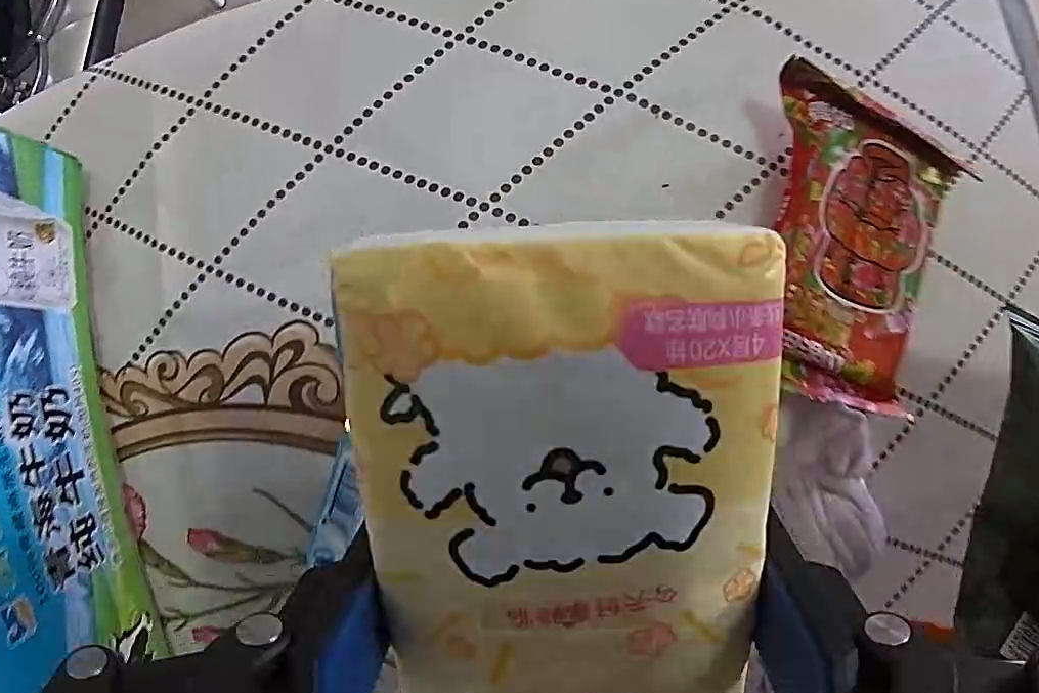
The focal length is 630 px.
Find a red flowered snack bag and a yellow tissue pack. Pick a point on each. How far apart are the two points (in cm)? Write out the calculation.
Red flowered snack bag: at (857, 218), depth ≈ 19.0 cm
Yellow tissue pack: at (566, 399), depth ≈ 7.8 cm
Gap across the image ≈ 10.7 cm
Depth gap = 19.0 - 7.8 = 11.2 cm
Straight-line distance = sqrt(gap across the image^2 + depth gap^2) = sqrt(10.7^2 + 11.2^2) = 15.5 cm
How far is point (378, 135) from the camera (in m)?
0.21
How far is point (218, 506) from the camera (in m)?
0.20
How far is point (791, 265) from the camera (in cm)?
18.3
